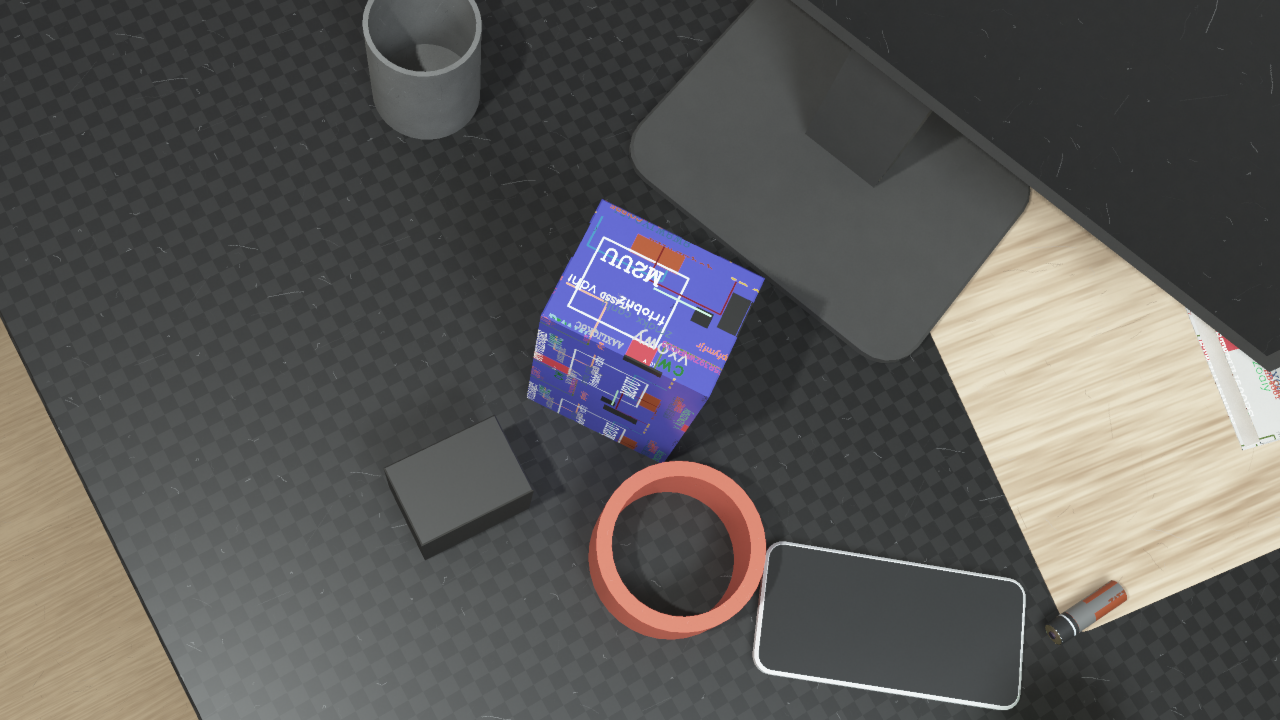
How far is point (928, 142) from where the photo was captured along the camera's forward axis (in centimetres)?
84.3

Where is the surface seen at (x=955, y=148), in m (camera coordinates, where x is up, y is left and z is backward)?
(0.135, -0.201, -0.845)

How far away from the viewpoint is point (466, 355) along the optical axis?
30.63 inches

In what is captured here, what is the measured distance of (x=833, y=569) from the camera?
29.98 inches

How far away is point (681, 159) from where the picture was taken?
2.686 feet

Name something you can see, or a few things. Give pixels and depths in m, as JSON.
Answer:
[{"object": "battery", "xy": [1086, 612], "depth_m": 0.766}, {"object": "box", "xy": [459, 486], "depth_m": 0.699}]

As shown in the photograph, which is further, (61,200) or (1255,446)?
(1255,446)

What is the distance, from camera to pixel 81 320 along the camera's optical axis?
75.5 centimetres

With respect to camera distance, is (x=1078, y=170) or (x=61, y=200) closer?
(x=1078, y=170)

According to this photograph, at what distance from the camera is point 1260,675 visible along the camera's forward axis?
784mm

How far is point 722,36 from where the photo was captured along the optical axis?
2.778ft

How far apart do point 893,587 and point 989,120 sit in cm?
26.9

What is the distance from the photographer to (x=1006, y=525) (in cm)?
79.0

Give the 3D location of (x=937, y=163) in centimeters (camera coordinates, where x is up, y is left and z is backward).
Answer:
(12.4, -18.8, -84.0)

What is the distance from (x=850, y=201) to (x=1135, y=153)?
0.22m

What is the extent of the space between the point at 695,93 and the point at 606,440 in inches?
9.00

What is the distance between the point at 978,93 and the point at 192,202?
452mm

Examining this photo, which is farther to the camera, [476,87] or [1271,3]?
[476,87]
